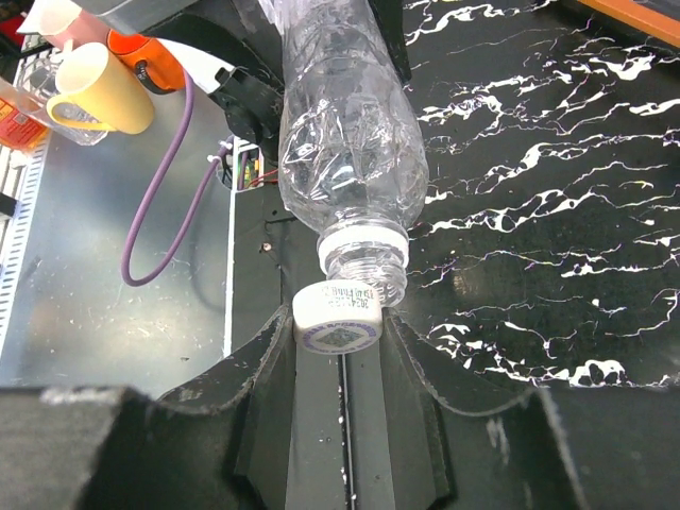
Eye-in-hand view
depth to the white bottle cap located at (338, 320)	0.121m
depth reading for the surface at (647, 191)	0.383m
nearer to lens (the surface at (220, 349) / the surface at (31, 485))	The surface at (31, 485)
